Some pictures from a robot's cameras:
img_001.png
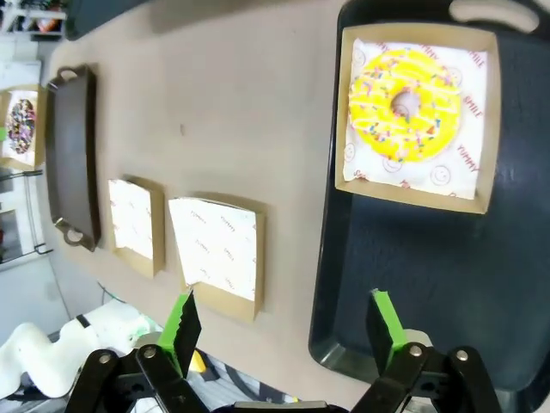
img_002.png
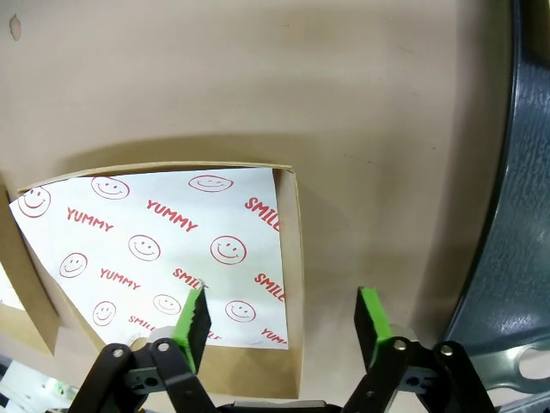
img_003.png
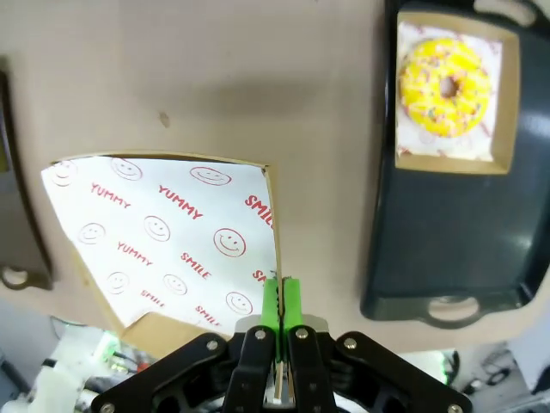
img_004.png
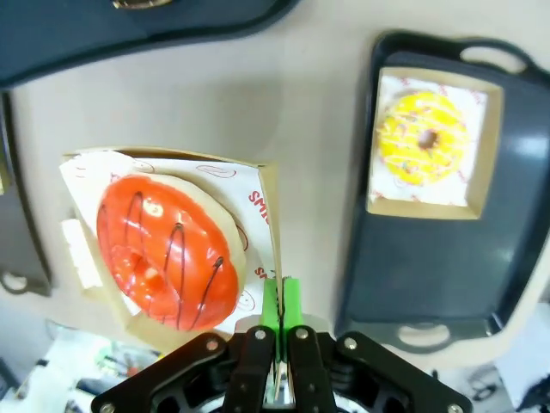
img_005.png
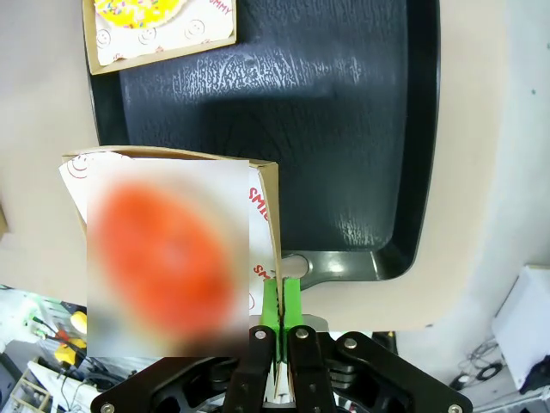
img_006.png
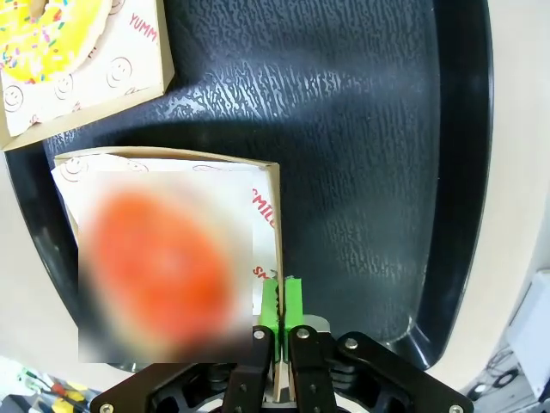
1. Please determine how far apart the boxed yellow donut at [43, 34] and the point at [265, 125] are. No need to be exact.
About 13 centimetres
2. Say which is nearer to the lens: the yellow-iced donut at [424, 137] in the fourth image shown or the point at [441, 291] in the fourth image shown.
The yellow-iced donut at [424, 137] in the fourth image shown
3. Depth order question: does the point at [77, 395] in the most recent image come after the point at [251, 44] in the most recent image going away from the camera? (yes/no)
Yes
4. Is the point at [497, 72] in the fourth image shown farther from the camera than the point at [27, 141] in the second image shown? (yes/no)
Yes
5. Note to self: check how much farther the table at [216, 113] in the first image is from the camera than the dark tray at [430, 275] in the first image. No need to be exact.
About 10 centimetres
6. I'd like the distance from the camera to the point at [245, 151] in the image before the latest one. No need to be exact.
About 27 centimetres
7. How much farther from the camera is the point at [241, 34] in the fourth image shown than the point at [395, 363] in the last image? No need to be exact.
19 centimetres
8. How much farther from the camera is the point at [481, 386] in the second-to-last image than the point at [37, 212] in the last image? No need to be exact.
165 centimetres
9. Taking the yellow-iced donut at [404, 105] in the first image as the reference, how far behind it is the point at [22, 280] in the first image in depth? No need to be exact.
About 283 centimetres
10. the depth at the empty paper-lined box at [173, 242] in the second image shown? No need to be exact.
About 15 centimetres
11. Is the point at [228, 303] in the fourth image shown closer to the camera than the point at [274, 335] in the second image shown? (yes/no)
Yes
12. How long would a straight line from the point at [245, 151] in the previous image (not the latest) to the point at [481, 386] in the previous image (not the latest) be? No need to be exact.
About 271 centimetres
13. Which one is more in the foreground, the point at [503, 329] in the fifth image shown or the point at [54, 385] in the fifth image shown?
The point at [54, 385] in the fifth image shown
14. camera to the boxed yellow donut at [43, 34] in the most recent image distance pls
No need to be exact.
About 10 centimetres
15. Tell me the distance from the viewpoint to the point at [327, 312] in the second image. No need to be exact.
About 17 centimetres
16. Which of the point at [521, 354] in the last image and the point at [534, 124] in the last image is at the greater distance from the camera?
The point at [521, 354] in the last image
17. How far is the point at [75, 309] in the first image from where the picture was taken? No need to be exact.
About 323 centimetres
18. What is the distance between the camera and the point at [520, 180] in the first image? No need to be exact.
About 21 centimetres
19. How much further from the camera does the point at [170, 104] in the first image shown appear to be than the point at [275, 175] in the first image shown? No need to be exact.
About 6 centimetres
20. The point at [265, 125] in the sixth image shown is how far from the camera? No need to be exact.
About 16 centimetres
